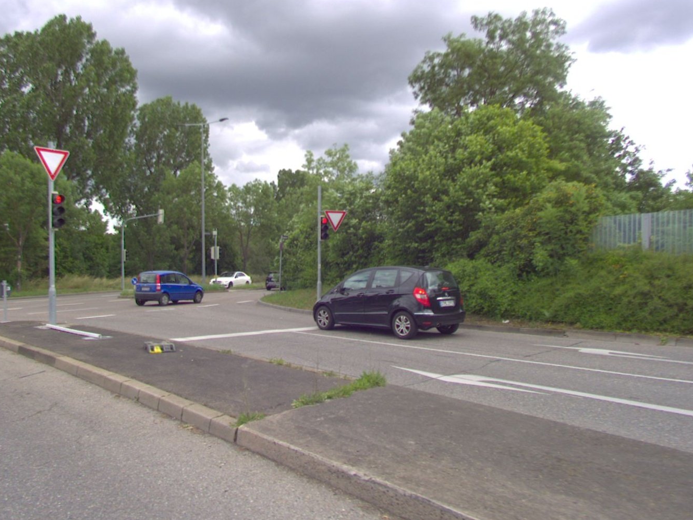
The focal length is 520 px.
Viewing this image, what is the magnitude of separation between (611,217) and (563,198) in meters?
1.11

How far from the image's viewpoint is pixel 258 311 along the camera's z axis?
1964cm

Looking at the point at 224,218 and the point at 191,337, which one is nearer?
the point at 191,337

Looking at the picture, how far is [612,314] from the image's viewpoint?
11635mm

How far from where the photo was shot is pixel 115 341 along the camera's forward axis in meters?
8.97

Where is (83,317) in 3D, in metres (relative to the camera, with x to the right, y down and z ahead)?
(-8.74, 1.87, 16.47)

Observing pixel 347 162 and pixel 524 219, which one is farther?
pixel 347 162

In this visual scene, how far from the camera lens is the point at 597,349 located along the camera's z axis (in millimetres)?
9556

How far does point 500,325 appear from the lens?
12.9 metres

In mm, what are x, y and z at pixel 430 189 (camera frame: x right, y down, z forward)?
(2525, -2103, 16278)

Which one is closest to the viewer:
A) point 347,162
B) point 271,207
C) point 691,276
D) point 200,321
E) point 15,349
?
point 15,349

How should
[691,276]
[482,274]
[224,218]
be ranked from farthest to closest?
1. [224,218]
2. [482,274]
3. [691,276]

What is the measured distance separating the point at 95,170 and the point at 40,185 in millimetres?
21614

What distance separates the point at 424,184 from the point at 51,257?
4411 cm

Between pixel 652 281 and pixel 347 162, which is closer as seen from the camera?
pixel 652 281

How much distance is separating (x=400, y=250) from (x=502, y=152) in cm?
470

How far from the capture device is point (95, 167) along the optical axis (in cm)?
5181

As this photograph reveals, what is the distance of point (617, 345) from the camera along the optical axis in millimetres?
10181

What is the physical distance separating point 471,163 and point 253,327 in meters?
8.47

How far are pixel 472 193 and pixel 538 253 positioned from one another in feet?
12.1

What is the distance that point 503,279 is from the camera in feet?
45.2

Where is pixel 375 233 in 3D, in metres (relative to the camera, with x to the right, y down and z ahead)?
(1.07, -0.98, 20.11)

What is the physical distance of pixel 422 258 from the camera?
18410 mm
